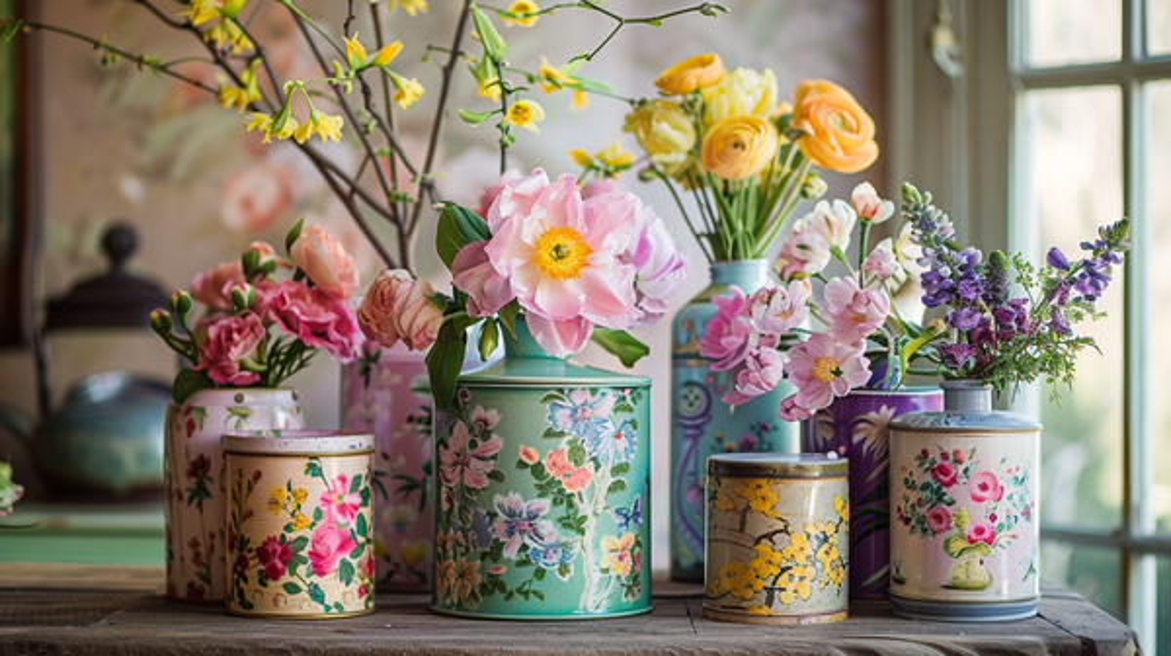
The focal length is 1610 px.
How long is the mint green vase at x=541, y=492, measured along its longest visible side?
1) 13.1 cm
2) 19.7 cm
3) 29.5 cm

2

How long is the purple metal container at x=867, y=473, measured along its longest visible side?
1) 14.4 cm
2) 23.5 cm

1

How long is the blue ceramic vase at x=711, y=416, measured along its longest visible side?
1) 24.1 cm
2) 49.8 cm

1

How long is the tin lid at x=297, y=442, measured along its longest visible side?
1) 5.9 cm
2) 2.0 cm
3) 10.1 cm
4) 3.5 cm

3

